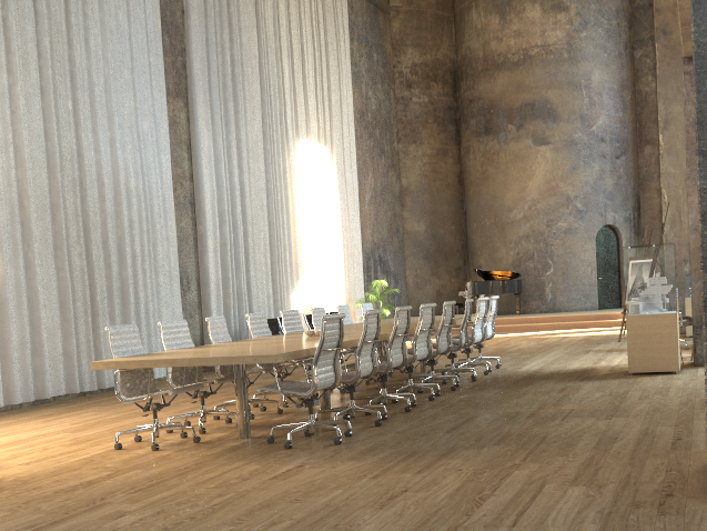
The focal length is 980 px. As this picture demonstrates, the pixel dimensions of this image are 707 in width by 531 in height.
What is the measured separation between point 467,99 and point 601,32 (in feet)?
13.2

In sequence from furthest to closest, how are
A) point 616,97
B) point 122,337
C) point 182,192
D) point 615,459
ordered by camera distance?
point 616,97 → point 182,192 → point 122,337 → point 615,459

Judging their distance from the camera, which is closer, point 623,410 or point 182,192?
point 623,410

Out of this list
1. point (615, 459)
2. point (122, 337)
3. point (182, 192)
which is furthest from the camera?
point (182, 192)

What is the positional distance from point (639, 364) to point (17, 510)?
773cm

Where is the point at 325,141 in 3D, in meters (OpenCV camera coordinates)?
(-0.59, -2.72, 22.12)

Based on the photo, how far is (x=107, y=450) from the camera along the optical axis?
26.7 feet

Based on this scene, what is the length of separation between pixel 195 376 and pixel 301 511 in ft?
13.8

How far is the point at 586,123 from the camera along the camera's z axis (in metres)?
26.1

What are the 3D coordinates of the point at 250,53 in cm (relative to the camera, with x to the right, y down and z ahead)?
(-189, -389, 1877)

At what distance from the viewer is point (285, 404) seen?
10.4 metres

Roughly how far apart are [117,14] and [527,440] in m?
10.1

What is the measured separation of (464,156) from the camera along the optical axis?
92.7 feet

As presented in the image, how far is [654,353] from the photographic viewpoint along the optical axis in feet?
37.2

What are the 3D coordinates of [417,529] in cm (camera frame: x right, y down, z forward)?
(31, 130, 471)

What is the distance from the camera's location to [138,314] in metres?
14.6

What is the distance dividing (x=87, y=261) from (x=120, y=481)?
24.2 ft

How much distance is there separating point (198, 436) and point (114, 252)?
611 centimetres

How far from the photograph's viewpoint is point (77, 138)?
13622 mm

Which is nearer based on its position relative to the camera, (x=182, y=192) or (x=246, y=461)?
(x=246, y=461)

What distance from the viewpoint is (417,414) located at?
9091mm

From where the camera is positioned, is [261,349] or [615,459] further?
[261,349]

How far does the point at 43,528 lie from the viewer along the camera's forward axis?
536 cm
